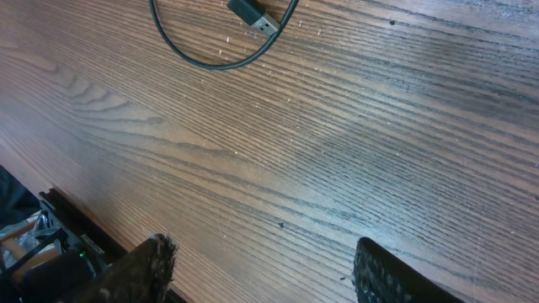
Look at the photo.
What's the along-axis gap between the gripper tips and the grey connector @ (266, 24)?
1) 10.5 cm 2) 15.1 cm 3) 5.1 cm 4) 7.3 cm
1)
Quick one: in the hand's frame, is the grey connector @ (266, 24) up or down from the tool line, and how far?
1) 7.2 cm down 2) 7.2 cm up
2)
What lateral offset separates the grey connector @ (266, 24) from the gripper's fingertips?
0.1 cm to the left
